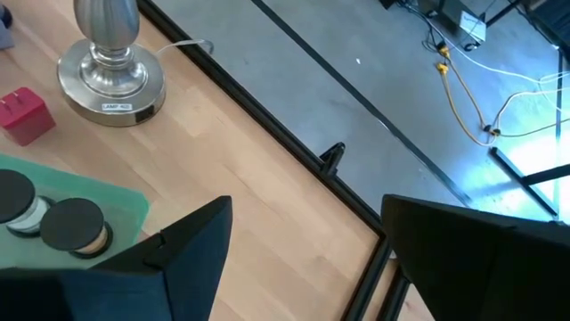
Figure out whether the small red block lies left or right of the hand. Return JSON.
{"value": "left"}

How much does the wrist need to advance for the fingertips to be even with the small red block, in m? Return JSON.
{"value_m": 0.216}

